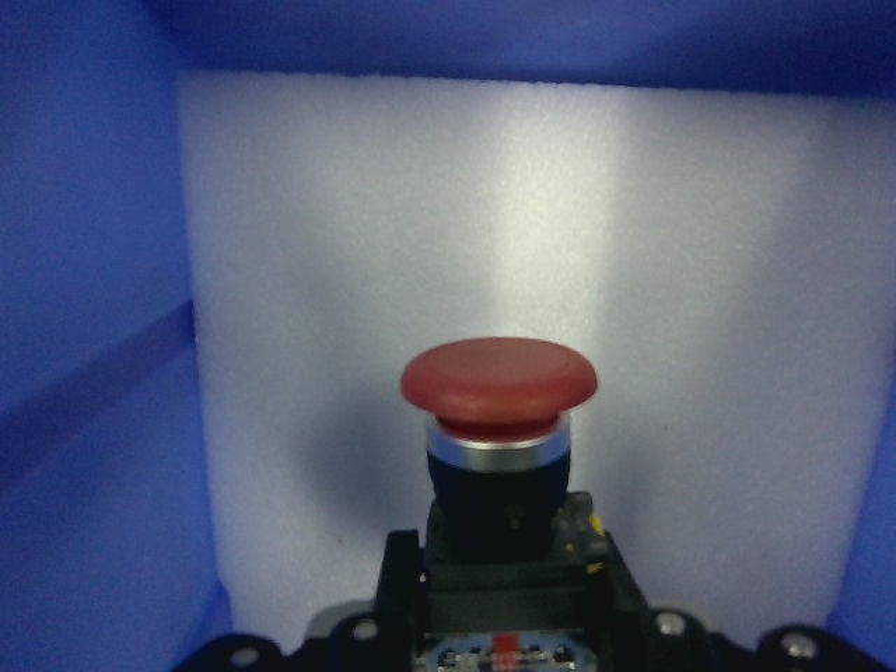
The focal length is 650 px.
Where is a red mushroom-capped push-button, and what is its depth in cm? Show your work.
Location: (490, 388)
Opposite edges: (402, 389), (595, 389)
Size in the image = 595 - 402 = 193 px
Real size ≈ 4.1 cm
Depth = focal length * real size / size in the image = 650 * 4.1 / 193 = 13.8 cm
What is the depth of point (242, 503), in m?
0.178
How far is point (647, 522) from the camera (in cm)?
17.8
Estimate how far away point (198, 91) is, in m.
0.148
